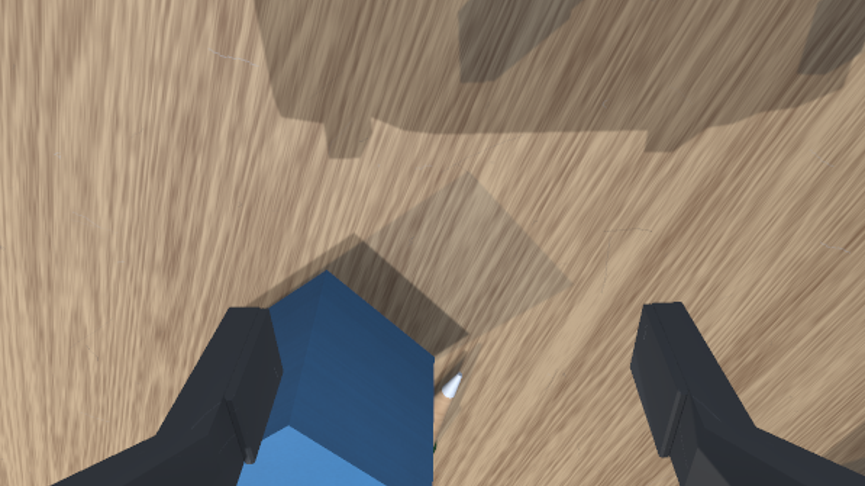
(1) tcp to pixel 203,73 along the approach axis, how far
A rough figure will do. Tell me briefly.
Solution: Something like 5 cm.
(2) tcp to pixel 338,396 along the approach axis, how far
A rough figure will do. Tell me briefly.
Solution: Something like 2 cm.
(3) Does the end effector need a leftward or rightward shift to align with the cube? Tell me briefly.
Solution: From what I can see, left.
(4) Does the direction the gripper faces take it within 2 cm of pixel 338,396? Return a boolean.
Solution: false
(5) Determine the left-right offset of pixel 203,73 from the fingertips. A rough figure will do. Tell me briefly.
Solution: Roughly 6 cm left.
